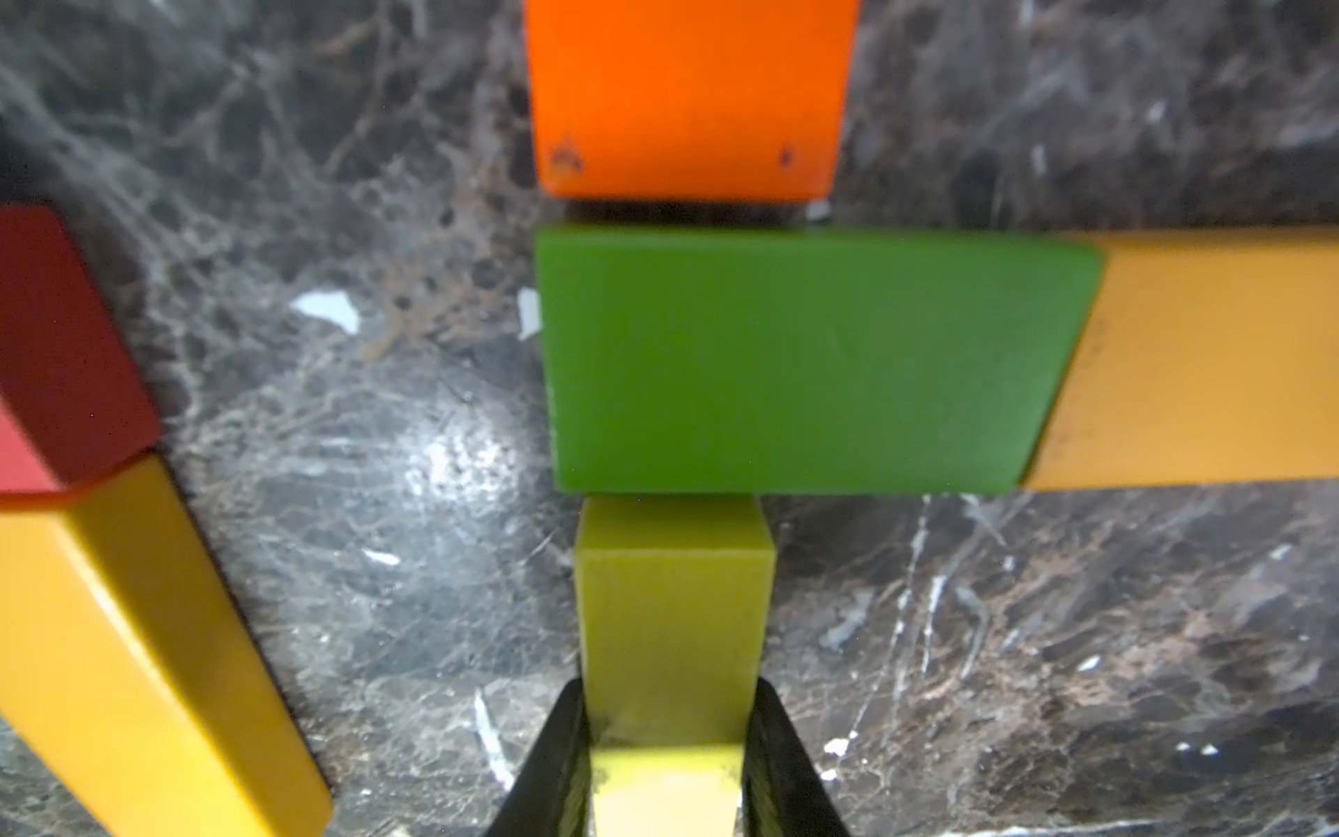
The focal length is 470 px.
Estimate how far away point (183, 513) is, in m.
0.074
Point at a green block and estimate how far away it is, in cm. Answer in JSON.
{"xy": [798, 364], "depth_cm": 5.4}
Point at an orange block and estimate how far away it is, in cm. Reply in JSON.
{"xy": [690, 95], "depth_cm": 4.3}
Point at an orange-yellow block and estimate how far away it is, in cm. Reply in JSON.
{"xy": [1194, 356], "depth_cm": 5.5}
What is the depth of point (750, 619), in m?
0.070
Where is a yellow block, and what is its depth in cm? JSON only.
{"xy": [675, 614], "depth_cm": 6.9}
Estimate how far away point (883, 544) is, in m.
0.084
